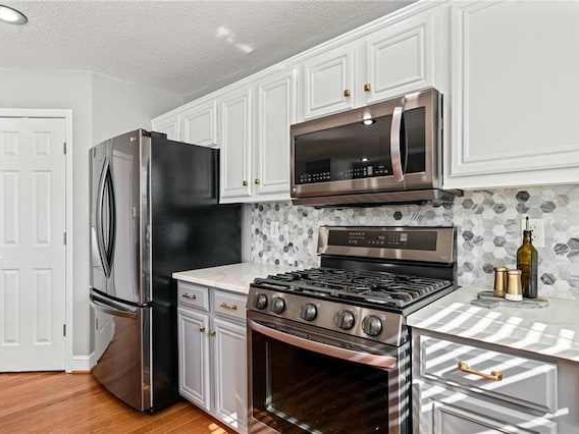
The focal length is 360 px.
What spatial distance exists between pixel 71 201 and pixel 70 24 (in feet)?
4.59

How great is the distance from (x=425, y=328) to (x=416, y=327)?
0.13 feet

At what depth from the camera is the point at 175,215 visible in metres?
2.40

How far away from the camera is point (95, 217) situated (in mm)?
2648

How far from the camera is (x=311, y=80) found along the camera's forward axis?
204 cm

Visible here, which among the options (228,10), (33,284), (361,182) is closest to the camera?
(361,182)

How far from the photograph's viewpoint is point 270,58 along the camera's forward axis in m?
2.81

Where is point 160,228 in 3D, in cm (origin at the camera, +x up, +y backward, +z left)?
(-7, -230, 82)

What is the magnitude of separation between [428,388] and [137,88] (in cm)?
334

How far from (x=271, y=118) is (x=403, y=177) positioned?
99 centimetres

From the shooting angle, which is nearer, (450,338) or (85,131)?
(450,338)

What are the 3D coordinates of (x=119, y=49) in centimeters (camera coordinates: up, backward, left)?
(122, -265, 124)

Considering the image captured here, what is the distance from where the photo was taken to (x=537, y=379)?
107 cm

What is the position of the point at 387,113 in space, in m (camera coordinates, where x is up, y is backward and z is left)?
(0.47, -1.66, -0.45)

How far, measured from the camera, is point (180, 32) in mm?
2395

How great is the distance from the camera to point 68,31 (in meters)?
2.40

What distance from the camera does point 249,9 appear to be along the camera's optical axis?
2139 mm

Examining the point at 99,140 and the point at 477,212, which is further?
the point at 99,140

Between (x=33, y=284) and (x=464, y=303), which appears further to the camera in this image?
(x=33, y=284)

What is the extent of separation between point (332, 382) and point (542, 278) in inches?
40.4

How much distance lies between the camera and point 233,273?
2.35 m

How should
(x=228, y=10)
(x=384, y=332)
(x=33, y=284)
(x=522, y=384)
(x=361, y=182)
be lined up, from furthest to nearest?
1. (x=33, y=284)
2. (x=228, y=10)
3. (x=361, y=182)
4. (x=384, y=332)
5. (x=522, y=384)

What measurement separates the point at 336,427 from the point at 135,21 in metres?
2.51
